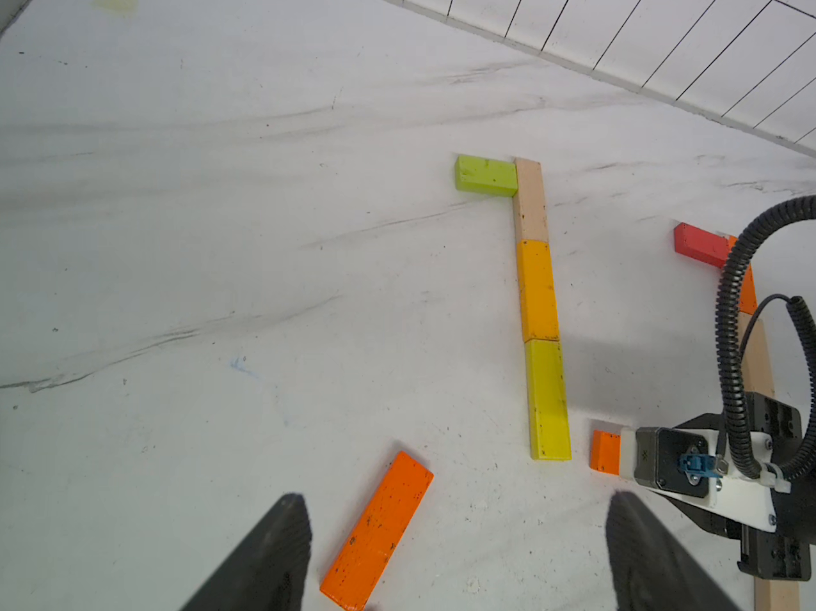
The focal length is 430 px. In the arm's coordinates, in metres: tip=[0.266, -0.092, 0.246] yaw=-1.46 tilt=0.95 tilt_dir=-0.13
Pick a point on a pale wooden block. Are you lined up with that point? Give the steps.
Pale wooden block: pixel (530, 201)
Spot straight below the gripper: (339, 496)
Offset right in the picture ≈ 0.155 m
Offset up in the picture ≈ 0.238 m
Picture right, in the arm's axes = (cos(yaw), sin(yaw)) = (cos(-1.46), sin(-1.46)) = (0.111, -0.994)
Picture up, in the arm's axes = (-sin(yaw), cos(yaw)) = (0.994, 0.111)
Move = offset right × picture right + offset up × picture up = 0.155 × (0.111, -0.994) + 0.238 × (0.994, 0.111) = (0.254, -0.128) m
Target = tip + move = (0.266, -0.092) + (0.254, -0.128) = (0.520, -0.220) m
Distance to move = √(0.254² + (-0.128)²) = 0.284 m
Lined up (within 0.02 m)? 0.284 ≥ 0.02, so no
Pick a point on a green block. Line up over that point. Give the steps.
Green block: pixel (484, 175)
Spot straight below the gripper: (339, 496)
Offset right in the picture ≈ 0.109 m
Offset up in the picture ≈ 0.258 m
Picture right, in the arm's axes = (cos(yaw), sin(yaw)) = (cos(-1.46), sin(-1.46)) = (0.111, -0.994)
Picture up, in the arm's axes = (-sin(yaw), cos(yaw)) = (0.994, 0.111)
Move = offset right × picture right + offset up × picture up = 0.109 × (0.111, -0.994) + 0.258 × (0.994, 0.111) = (0.269, -0.080) m
Target = tip + move = (0.266, -0.092) + (0.269, -0.080) = (0.535, -0.172) m
Distance to move = √(0.269² + (-0.080)²) = 0.281 m
Lined up to begin with (within 0.02 m)? 0.281 ≥ 0.02, so no
